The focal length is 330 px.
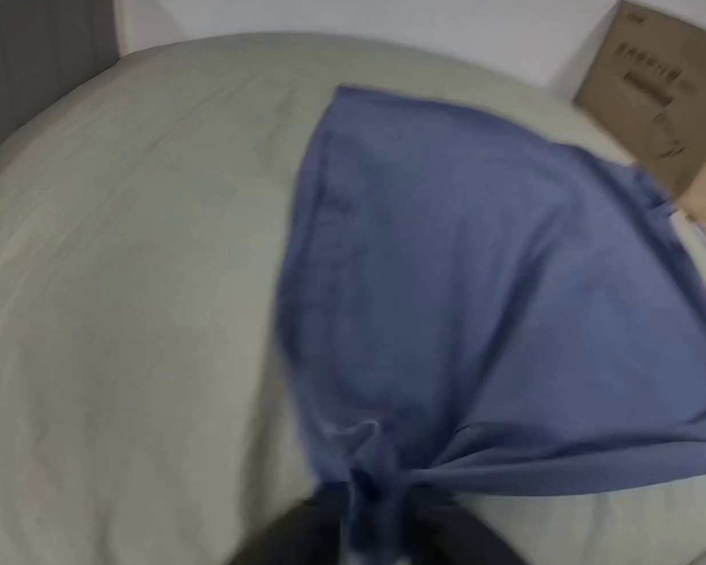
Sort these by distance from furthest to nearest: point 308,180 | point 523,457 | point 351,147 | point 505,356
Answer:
1. point 351,147
2. point 308,180
3. point 505,356
4. point 523,457

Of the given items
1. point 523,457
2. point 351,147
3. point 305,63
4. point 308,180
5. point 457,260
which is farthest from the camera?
point 305,63

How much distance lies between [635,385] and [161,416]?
30.7 centimetres

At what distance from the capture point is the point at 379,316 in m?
0.182

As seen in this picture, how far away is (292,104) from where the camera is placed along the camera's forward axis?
0.351 m

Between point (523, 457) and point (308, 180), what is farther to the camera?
point (308, 180)

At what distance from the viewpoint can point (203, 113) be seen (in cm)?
32.8

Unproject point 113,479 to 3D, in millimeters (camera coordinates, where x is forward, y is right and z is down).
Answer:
(108, -118, 86)

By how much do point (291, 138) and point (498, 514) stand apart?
0.332m

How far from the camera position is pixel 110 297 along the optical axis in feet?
0.548

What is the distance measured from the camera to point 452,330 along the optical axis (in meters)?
0.181

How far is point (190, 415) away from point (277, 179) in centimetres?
18.1

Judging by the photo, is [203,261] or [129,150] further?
[129,150]

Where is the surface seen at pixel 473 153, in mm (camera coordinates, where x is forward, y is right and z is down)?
(315, 122, -140)

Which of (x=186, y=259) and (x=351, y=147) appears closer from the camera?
(x=186, y=259)

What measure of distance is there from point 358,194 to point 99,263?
191 millimetres

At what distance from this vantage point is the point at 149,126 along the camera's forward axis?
309mm

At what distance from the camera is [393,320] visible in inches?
7.13

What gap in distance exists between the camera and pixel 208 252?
19.3 centimetres

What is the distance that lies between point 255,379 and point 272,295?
0.050 m

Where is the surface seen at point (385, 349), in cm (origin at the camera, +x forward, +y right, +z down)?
(17.0, 1.7, 3.5)

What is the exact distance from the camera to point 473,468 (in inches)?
5.17
